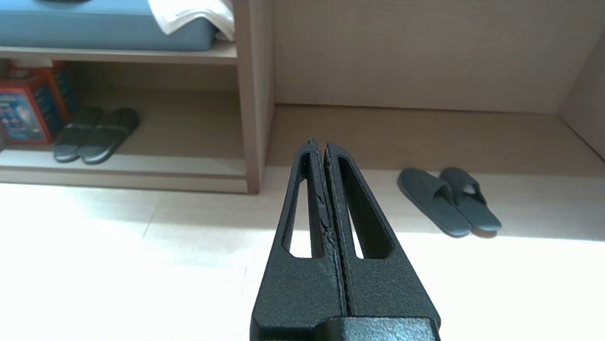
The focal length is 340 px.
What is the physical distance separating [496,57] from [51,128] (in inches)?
61.36

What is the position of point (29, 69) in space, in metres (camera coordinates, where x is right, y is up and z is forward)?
(-0.846, 0.312, 1.029)

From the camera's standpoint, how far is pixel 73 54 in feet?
2.536

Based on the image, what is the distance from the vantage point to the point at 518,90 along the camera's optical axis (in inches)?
53.25

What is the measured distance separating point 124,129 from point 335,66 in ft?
2.576

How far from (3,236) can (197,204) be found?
50.7cm

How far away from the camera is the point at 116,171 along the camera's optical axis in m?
0.997

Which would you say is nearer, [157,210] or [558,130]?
[157,210]

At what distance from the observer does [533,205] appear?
40.76 inches

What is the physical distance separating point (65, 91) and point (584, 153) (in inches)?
71.54

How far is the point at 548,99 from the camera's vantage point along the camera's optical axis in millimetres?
1371

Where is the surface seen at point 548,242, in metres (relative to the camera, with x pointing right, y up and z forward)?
(0.664, -0.195, 0.936)

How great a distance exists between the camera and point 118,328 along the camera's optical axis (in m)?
0.732

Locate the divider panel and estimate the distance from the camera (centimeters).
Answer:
(253, 104), 84.3 centimeters

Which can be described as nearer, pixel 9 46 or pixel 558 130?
pixel 9 46

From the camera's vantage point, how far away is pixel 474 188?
102.4cm

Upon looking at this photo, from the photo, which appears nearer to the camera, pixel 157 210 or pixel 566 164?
pixel 157 210

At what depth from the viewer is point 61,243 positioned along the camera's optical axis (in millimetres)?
885
